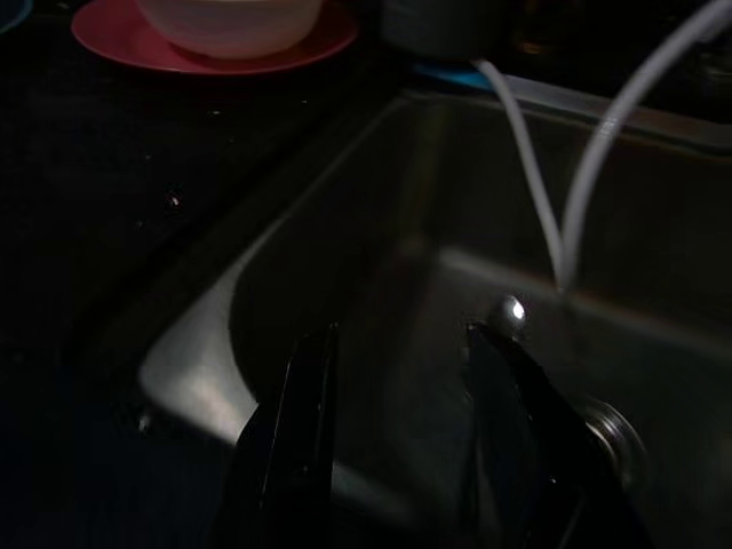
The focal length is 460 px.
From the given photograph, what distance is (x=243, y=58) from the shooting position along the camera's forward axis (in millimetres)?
340

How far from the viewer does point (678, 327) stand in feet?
1.563

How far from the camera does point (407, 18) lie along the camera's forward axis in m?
0.379

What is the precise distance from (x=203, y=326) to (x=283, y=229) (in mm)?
88

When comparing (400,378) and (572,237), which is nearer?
(572,237)

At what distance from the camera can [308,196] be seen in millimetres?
308

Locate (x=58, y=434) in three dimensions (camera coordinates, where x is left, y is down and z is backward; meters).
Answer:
(0.097, 0.054, -0.145)

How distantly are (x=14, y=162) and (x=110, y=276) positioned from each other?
0.369 feet

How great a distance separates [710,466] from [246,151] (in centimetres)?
47.6

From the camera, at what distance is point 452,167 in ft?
1.472

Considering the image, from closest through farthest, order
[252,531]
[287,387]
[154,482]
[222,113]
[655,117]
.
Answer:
1. [252,531]
2. [287,387]
3. [154,482]
4. [222,113]
5. [655,117]

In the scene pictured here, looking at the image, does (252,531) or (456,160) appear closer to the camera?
(252,531)

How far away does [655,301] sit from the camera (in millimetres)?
478

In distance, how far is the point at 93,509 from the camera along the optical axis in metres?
0.130

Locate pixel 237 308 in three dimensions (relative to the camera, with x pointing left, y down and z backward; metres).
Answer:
(0.066, 0.023, -0.238)

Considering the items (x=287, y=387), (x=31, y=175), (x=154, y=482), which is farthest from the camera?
(x=31, y=175)

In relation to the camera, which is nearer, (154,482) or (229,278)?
(154,482)

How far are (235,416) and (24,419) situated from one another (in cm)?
7.1

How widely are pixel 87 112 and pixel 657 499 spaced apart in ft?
1.740

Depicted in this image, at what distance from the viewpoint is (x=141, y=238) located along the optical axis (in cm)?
21.4

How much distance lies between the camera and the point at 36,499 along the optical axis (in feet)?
0.430

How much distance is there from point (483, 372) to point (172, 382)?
0.144 meters

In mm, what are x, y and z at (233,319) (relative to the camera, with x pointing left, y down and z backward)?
(66, 28, -232)
